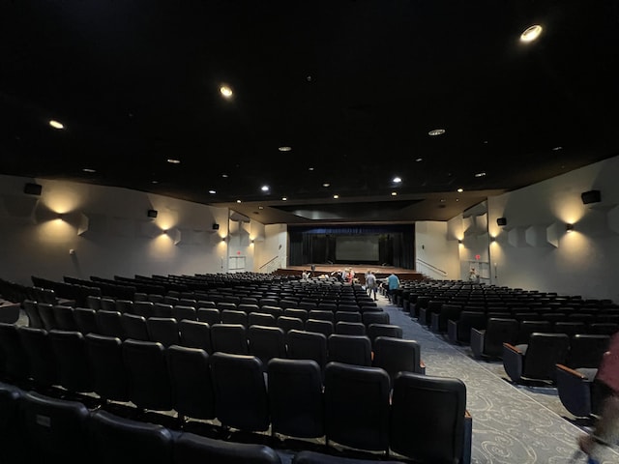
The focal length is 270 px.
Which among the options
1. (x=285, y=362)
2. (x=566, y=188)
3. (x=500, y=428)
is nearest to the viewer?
(x=285, y=362)

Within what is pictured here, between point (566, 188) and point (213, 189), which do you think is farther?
point (213, 189)

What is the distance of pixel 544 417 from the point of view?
298 centimetres

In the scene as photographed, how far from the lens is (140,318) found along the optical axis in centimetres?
384

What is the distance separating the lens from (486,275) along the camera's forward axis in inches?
587

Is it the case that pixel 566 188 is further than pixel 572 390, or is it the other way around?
pixel 566 188

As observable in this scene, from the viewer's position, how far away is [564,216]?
31.5 ft

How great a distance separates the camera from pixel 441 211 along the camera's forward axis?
58.0ft

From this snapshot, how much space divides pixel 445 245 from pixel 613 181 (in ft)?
43.2

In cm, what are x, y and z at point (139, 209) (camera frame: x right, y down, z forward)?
(-828, -111, 1327)

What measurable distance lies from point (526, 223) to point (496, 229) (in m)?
2.10

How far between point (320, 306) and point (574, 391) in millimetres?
3971

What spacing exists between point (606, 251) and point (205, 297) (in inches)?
452

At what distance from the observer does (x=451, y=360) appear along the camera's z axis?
493 cm

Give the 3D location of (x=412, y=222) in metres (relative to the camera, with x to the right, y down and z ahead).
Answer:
(8.30, -0.74, 21.92)

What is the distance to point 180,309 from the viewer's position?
4.78m

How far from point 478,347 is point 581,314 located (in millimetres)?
2385

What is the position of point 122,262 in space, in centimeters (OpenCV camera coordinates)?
(-867, 141, 1259)

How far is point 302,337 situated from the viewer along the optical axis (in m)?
3.28

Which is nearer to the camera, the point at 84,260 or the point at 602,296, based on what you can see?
the point at 602,296

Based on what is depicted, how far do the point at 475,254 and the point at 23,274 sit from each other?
70.0ft

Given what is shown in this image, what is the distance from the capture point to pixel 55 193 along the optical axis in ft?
35.0

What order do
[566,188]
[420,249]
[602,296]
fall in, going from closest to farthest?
[602,296] → [566,188] → [420,249]
